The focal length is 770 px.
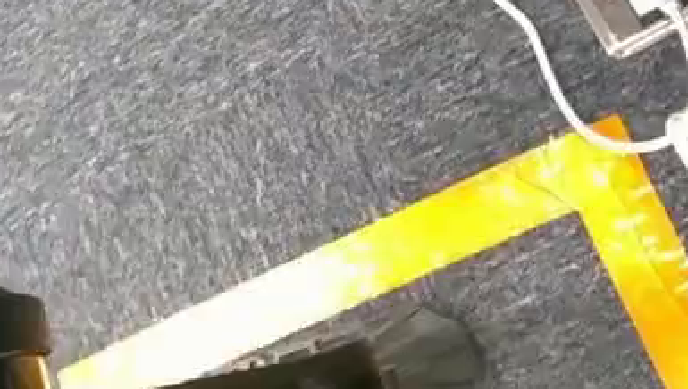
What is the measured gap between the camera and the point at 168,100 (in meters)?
0.767

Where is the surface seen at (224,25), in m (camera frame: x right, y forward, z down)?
(-0.120, 0.750, -0.168)

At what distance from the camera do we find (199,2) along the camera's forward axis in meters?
0.762

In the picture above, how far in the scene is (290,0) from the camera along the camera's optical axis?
28.64 inches

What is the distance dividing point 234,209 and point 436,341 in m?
0.228

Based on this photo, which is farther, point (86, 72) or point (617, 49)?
point (86, 72)

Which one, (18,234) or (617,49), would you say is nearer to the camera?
(617,49)

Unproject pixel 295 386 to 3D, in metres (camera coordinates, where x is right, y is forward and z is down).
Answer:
(-0.017, 0.259, 0.064)

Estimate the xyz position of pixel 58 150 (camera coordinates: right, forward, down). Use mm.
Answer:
(-310, 812, -48)

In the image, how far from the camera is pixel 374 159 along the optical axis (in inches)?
27.02

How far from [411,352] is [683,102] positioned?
293 mm

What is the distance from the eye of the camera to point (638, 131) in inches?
24.08

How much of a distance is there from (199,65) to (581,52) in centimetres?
36.2

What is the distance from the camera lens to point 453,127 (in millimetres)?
664

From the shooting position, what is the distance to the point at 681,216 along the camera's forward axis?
0.597 metres

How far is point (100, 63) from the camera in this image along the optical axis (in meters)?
0.801

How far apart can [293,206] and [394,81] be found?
0.147m

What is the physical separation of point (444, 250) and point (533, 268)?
7.4 cm

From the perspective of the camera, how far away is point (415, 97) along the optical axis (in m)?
0.677

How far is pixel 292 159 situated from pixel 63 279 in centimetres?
28.9
